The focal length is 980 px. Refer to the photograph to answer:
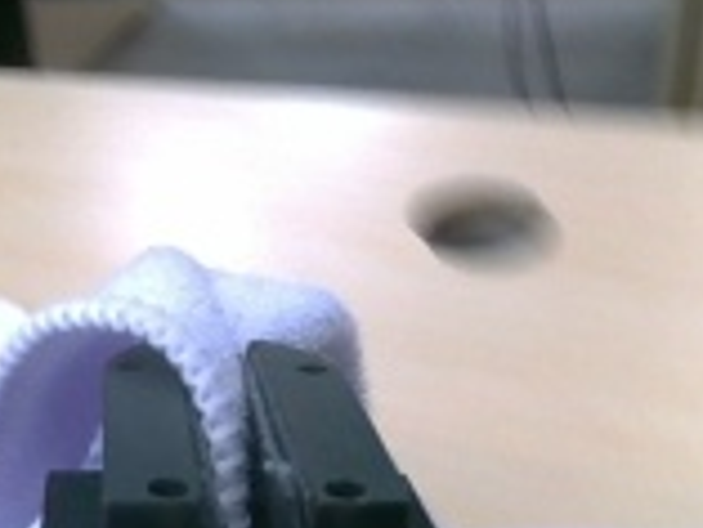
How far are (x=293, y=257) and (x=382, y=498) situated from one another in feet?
1.037

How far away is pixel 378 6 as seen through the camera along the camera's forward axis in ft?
5.214

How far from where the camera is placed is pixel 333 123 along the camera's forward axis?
1.549 ft

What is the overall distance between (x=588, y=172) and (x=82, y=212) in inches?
8.37

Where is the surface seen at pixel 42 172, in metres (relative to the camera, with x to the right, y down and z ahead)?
(-0.153, -0.047, 0.470)

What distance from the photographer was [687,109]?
1.536 metres

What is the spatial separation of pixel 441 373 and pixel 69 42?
1.723 metres

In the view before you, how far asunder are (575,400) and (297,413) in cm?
23.9

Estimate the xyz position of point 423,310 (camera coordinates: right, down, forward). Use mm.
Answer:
(23, 17, 359)

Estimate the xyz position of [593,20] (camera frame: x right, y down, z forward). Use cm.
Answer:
(32.1, -33.6, 150.8)

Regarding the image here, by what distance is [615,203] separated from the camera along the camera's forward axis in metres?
0.400

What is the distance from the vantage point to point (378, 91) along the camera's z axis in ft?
5.632

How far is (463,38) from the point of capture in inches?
62.37

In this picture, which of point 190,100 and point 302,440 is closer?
point 302,440

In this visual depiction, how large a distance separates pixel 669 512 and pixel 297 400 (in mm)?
215

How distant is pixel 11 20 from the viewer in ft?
4.673

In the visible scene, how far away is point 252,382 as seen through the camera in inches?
4.16

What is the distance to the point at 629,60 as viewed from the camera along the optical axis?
60.44 inches

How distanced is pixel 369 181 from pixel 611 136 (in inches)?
3.85
